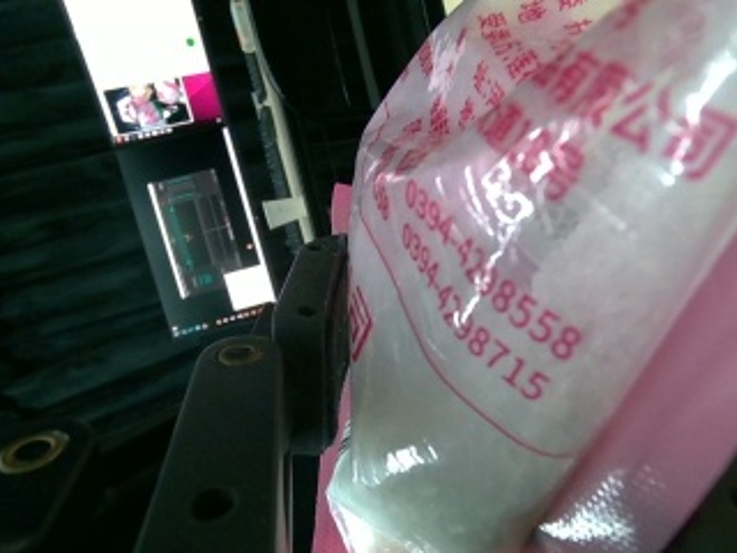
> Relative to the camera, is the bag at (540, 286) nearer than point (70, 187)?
yes
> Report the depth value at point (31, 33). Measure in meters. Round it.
Approximately 2.35 m.
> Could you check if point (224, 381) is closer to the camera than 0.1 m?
yes
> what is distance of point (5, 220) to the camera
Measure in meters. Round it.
Around 2.48 m.
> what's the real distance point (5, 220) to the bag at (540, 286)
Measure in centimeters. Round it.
Estimated: 303 cm.
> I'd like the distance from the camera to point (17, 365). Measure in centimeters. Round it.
Depth: 260 cm.
